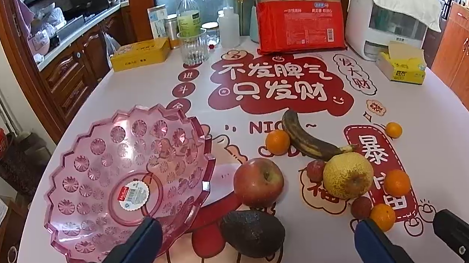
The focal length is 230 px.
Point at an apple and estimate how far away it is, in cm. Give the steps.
Position in the image: (258, 182)
Opposite edges: (240, 201), (276, 165)
Size in pixels = √((276 − 240)² + (201 − 165)²) = 51 px
True size ≈ 6.7 cm
Depth = focal length × true size / size in pixels = 230 × 6.7 / 51 = 30.2 cm
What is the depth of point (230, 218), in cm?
26.2
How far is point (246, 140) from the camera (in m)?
0.395
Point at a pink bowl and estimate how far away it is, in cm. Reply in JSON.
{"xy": [123, 183], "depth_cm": 33.1}
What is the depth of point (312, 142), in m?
0.354
